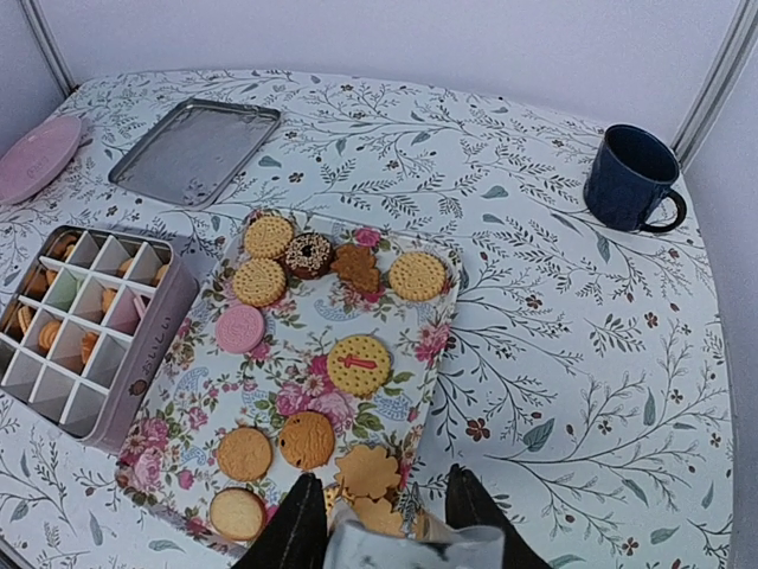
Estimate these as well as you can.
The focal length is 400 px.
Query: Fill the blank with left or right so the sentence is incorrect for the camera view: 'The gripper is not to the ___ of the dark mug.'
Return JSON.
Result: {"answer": "left"}
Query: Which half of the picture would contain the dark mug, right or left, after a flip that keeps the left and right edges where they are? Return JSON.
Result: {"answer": "right"}
